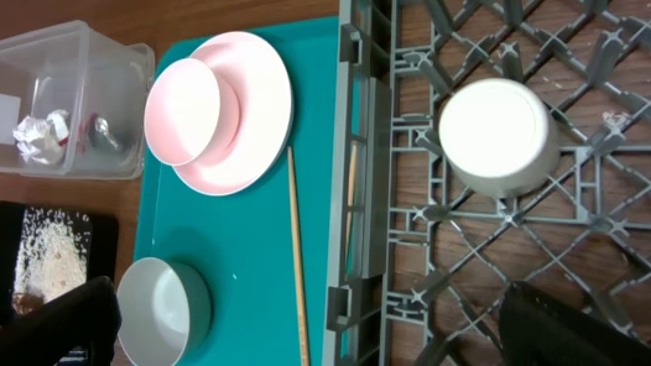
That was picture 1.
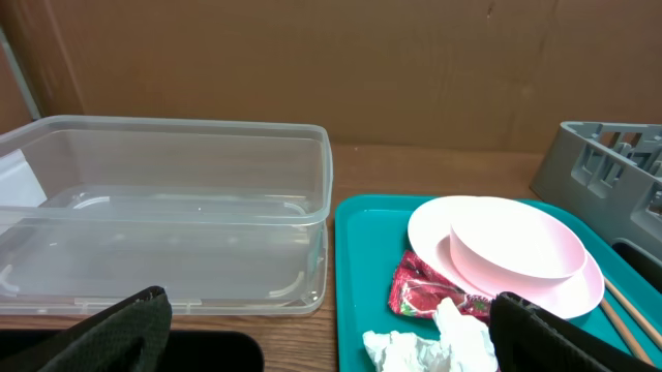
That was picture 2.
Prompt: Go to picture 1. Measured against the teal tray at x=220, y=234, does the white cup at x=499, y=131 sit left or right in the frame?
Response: right

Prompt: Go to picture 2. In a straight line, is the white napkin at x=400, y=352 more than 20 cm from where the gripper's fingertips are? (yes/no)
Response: no

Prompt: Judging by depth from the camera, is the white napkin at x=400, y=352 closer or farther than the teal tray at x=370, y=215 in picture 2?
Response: closer

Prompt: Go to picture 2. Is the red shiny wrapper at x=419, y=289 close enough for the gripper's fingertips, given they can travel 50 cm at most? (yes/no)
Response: yes

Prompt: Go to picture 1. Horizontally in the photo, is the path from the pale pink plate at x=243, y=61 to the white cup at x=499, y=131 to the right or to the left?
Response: right

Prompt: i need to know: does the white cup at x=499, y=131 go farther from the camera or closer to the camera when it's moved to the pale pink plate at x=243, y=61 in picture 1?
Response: farther

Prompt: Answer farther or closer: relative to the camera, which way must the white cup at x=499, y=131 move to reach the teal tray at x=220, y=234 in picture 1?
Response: farther

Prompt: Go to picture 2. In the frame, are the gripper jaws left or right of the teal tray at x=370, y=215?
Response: left

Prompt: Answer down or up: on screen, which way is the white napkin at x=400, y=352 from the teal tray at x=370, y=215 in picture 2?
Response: down

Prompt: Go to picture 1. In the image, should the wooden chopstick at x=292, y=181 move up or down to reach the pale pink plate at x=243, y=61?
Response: up

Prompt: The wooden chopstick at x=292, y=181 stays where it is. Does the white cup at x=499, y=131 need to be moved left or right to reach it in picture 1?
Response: left

